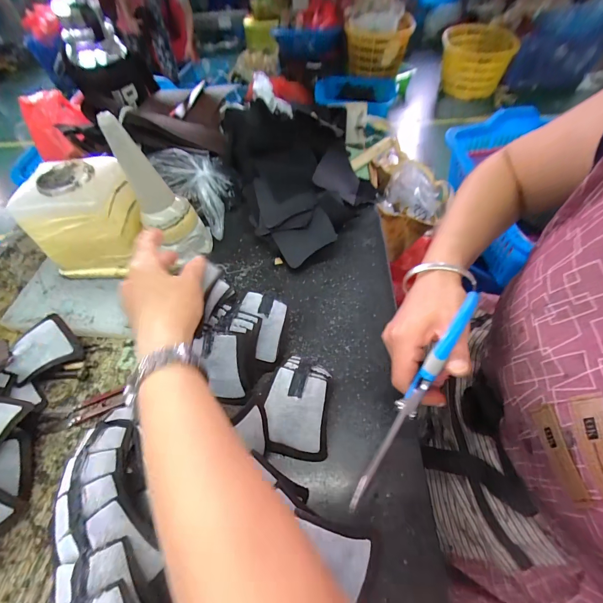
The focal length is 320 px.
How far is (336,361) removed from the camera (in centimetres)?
37.0

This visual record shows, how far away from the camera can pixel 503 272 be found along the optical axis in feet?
2.510

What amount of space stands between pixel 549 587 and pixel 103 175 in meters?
0.642

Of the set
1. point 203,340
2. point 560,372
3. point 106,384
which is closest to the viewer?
point 560,372

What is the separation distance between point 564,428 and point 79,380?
0.481m

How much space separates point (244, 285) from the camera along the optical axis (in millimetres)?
445

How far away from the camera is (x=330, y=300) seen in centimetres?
42.2

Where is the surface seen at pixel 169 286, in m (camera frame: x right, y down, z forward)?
(-0.106, -0.012, 0.261)

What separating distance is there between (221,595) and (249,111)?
58.2cm

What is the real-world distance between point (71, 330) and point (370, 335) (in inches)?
15.24

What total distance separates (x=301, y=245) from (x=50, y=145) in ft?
2.547

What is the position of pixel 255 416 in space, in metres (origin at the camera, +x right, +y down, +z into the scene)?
(-0.040, 0.101, 0.283)

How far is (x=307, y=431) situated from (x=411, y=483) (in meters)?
0.103

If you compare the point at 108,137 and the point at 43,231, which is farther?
the point at 43,231

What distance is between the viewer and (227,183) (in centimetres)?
52.7

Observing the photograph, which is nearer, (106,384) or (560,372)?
(560,372)

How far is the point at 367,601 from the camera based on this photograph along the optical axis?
250 mm

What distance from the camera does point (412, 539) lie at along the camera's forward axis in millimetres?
270

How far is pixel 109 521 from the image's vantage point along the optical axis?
0.847 ft

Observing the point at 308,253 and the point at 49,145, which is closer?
the point at 308,253

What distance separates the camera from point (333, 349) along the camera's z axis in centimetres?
38.0

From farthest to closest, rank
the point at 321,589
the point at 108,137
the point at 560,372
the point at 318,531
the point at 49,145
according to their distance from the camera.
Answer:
1. the point at 49,145
2. the point at 108,137
3. the point at 318,531
4. the point at 560,372
5. the point at 321,589

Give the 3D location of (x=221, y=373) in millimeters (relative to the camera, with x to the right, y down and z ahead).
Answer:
(-79, 72, 321)
